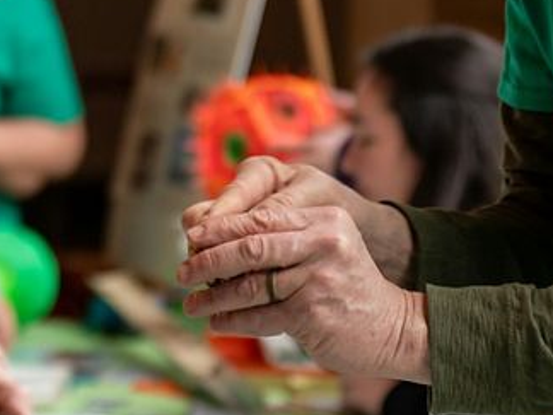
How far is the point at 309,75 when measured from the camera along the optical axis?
5.83 meters

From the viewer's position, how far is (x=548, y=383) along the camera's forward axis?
155 centimetres

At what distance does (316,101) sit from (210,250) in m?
2.48

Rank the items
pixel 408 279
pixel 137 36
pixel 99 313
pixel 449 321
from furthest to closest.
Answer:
pixel 137 36
pixel 99 313
pixel 408 279
pixel 449 321

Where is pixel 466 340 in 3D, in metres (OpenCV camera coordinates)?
(0.14, 0.10, 1.56)

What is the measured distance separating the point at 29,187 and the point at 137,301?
1.22 feet

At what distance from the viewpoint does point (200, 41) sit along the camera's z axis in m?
4.87

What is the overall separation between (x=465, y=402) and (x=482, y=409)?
0.6 inches

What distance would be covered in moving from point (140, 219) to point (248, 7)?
1.78ft

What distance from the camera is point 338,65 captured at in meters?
6.62

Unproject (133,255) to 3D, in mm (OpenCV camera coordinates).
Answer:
(-326, 110, 4785)

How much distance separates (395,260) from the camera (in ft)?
6.13

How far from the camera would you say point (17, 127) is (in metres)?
4.59

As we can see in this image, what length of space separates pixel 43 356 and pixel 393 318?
108 inches

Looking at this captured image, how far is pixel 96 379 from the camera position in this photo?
3.95 m

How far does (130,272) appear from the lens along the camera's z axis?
4783 millimetres

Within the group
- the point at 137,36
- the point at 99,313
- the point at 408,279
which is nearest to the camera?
the point at 408,279

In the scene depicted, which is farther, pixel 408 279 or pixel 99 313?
pixel 99 313

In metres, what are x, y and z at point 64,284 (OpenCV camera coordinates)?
(-0.58, 0.21, 5.66)

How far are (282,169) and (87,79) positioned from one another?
201 inches

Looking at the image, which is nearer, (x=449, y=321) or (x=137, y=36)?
(x=449, y=321)

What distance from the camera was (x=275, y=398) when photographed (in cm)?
372
